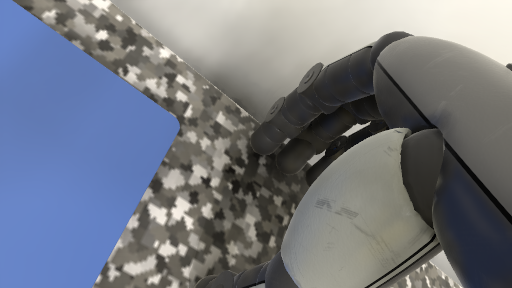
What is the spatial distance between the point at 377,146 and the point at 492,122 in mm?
19

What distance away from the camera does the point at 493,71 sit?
0.080 meters

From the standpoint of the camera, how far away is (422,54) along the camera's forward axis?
93 millimetres

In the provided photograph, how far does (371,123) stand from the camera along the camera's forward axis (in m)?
0.165

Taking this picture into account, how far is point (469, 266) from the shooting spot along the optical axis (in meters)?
0.061

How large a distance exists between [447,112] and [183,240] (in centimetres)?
10.0

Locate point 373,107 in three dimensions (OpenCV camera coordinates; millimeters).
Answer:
(39, -12, 144)

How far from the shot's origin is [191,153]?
0.162 metres

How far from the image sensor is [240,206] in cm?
16.7

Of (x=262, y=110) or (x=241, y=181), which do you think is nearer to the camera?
(x=241, y=181)

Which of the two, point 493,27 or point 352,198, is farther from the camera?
point 493,27

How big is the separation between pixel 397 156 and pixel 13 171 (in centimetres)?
9.6

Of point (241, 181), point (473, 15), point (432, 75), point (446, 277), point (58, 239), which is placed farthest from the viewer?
point (446, 277)

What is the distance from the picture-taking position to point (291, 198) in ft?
0.603

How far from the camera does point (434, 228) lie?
0.071 meters

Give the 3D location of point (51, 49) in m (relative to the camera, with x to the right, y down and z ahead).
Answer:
(-0.062, -0.029, 0.132)

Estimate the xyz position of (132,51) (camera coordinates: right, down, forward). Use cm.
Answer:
(-4.7, -3.5, 16.4)

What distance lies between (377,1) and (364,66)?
97 millimetres

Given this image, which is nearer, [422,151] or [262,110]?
[422,151]

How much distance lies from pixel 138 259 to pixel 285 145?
0.243ft

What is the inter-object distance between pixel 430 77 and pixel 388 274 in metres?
0.039

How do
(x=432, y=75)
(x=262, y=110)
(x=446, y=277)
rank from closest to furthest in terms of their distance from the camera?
(x=432, y=75) → (x=446, y=277) → (x=262, y=110)

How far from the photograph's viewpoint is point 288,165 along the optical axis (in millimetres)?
174
